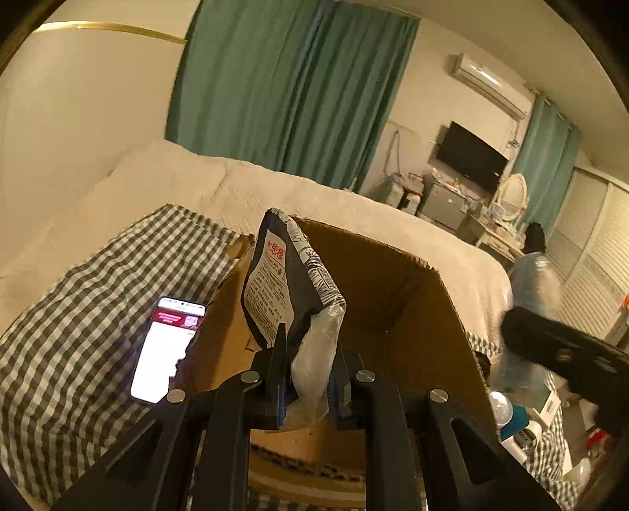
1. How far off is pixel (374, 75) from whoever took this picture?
163.4 cm
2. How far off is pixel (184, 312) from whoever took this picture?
28.2 cm
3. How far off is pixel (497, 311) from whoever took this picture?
48.7 cm
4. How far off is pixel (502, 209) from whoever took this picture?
174.2 cm
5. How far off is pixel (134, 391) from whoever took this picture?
18.8 cm
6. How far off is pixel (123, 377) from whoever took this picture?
19.3 cm
